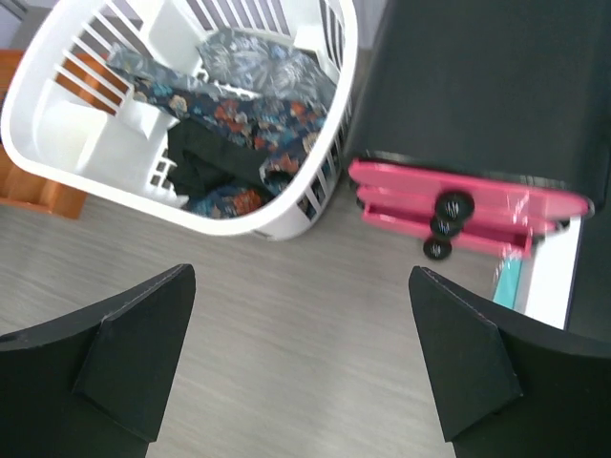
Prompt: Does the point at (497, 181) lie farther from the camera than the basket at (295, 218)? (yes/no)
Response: no

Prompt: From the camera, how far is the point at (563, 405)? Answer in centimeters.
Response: It's 6.1 centimeters away.

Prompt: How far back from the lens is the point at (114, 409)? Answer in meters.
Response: 0.089 meters.

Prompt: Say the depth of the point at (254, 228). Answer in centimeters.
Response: The depth is 32.9 centimeters.

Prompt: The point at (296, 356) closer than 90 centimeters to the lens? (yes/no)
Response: yes

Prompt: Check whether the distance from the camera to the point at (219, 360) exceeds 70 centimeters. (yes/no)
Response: no

